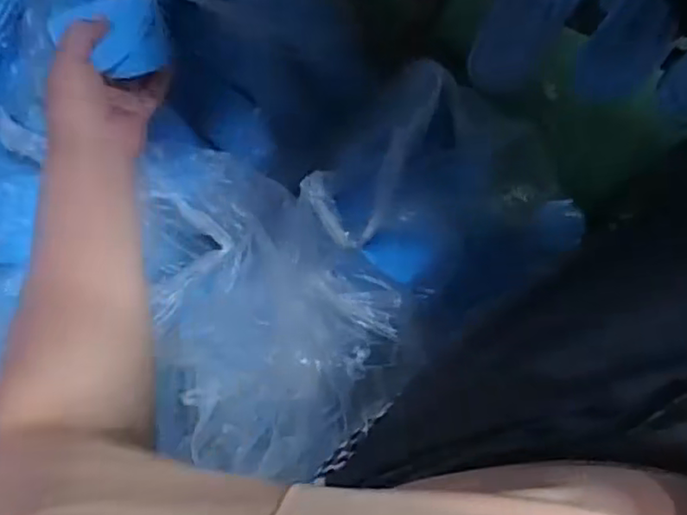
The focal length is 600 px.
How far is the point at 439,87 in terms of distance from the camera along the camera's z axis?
559 mm

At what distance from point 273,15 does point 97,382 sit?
478mm

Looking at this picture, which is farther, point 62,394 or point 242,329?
point 242,329

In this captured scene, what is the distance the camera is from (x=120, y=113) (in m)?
0.443

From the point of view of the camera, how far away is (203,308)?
581 millimetres

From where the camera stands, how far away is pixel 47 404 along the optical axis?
320 mm

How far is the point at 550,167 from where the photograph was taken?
0.606m

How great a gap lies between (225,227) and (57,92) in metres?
0.229

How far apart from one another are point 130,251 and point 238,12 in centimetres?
36.7

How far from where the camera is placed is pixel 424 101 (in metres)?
0.568

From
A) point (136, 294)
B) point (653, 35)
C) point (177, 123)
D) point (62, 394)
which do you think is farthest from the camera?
point (177, 123)

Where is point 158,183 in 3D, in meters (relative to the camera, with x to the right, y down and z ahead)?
(-0.187, -0.076, 0.604)

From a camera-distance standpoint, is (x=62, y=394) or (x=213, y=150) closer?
(x=62, y=394)

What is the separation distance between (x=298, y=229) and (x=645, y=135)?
335mm

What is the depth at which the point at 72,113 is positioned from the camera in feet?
1.380

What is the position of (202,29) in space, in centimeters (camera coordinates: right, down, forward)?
(-15.4, -25.0, 65.1)

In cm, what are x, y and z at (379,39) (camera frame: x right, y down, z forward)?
(4.1, -24.8, 67.3)

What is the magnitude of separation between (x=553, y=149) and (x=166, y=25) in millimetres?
426

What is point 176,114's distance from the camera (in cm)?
63.0

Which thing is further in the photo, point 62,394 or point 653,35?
point 653,35

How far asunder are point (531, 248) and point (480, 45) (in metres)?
0.216

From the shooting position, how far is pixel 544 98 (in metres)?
0.583

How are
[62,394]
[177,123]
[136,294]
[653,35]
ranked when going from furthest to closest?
[177,123], [653,35], [136,294], [62,394]
